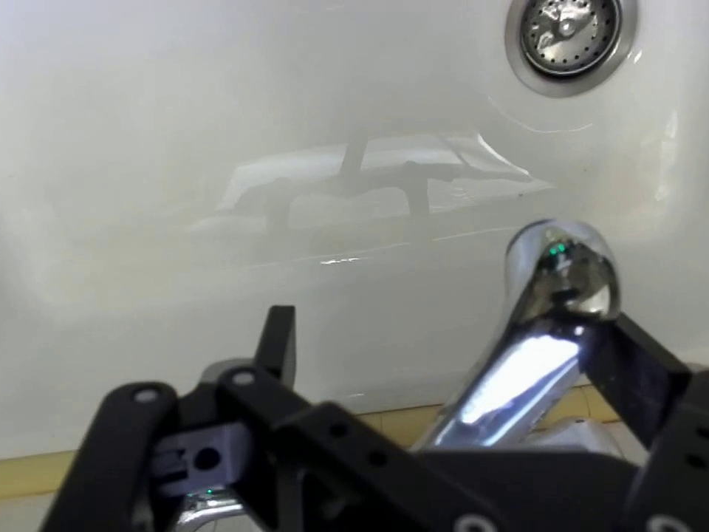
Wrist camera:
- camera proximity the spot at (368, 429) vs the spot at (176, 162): the spot at (368, 429)
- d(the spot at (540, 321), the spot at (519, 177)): 15.5 in
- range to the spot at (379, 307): 19.6 in
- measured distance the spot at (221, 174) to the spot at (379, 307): 7.7 in
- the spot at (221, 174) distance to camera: 20.0 in
